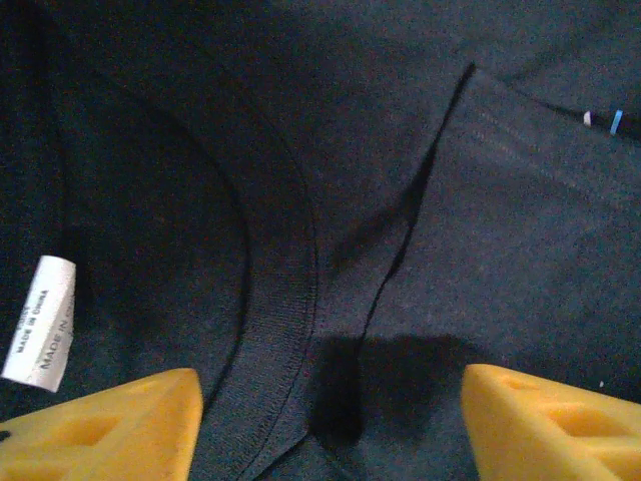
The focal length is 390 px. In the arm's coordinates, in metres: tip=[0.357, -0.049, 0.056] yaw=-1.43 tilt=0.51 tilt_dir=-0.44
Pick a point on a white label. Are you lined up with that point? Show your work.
White label: pixel (38, 353)
Going straight down, the gripper lands at: (295, 340)
Error right in the picture ≈ -0.073 m
Error up in the picture ≈ 0.005 m (as if seen from straight overhead; perspective puts the point's pixel below the landing spot)
Picture right, in the arm's axes = (cos(yaw), sin(yaw)) = (cos(-1.43), sin(-1.43)) = (0.140, -0.990)
Picture up, in the arm's axes = (-sin(yaw), cos(yaw)) = (0.990, 0.140)
Move = error right × picture right + error up × picture up = -0.073 × (0.140, -0.990) + 0.005 × (0.990, 0.140) = (-0.005, 0.073) m
New position = tip + move = (0.357, -0.049) + (-0.005, 0.073) = (0.352, 0.024) m
Distance to move = √((-0.005)² + 0.073²) = 0.073 m
Lined up (within 0.02 m)? 0.073 ≥ 0.02, so no
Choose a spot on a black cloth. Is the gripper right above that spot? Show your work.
Black cloth: pixel (326, 205)
Going straight down, the gripper lands at: (295, 340)
Error right in the picture ≈ 0.010 m
Error up in the picture ≈ 0.045 m
Picture right, in the arm's axes = (cos(yaw), sin(yaw)) = (cos(-1.43), sin(-1.43)) = (0.140, -0.990)
Picture up, in the arm's axes = (-sin(yaw), cos(yaw)) = (0.990, 0.140)
Move = error right × picture right + error up × picture up = 0.010 × (0.140, -0.990) + 0.045 × (0.990, 0.140) = (0.046, -0.004) m
New position = tip + move = (0.357, -0.049) + (0.046, -0.004) = (0.403, -0.053) m
Distance to move = √(0.046² + (-0.004)²) = 0.046 m
Lined up (within 0.02 m)? 0.046 ≥ 0.02, so no
